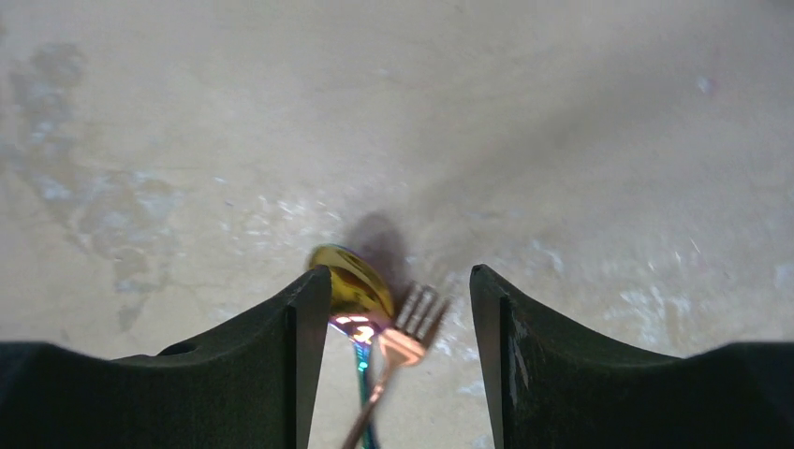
Please check if the fingers are aligned to the spoon bowl at (x=351, y=286) within 20mm.
a: Yes
b: No
b
Report the depth value at the spoon bowl at (x=351, y=286).
a: 551mm
b: 385mm
c: 269mm
d: 188mm
d
